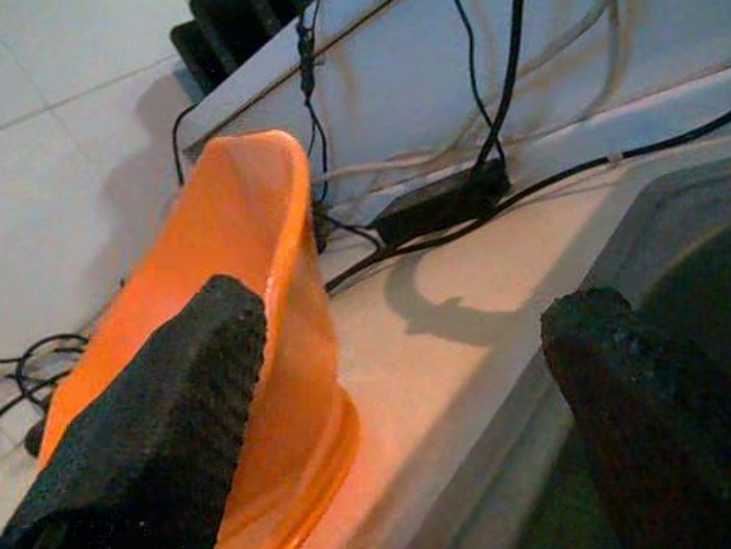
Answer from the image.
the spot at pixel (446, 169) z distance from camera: 53.0 cm.
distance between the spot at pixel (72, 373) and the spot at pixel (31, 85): 59.7 cm.
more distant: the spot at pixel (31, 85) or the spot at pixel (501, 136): The spot at pixel (31, 85).
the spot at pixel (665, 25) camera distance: 36.0 cm.
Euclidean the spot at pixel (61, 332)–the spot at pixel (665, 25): 73.0 cm.
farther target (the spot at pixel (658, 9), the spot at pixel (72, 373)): The spot at pixel (658, 9).
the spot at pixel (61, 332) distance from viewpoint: 71.7 cm.
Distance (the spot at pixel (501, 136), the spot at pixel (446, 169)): 6.8 cm.
